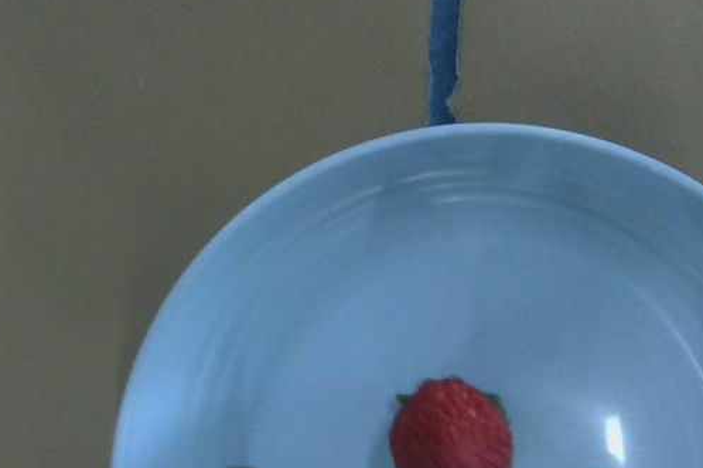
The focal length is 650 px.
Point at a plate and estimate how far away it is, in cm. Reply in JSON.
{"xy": [546, 266], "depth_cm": 18.8}
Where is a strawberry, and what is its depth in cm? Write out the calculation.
Position in the image: (451, 433)
Edge pixels: (392, 428), (509, 428)
Size in pixels = 509 - 392 = 117 px
Real size: about 3.3 cm
Depth = focal length * real size / size in pixels = 650 * 3.3 / 117 = 18.3 cm
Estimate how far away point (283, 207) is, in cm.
17.6
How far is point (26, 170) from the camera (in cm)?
20.7
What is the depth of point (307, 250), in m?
0.19
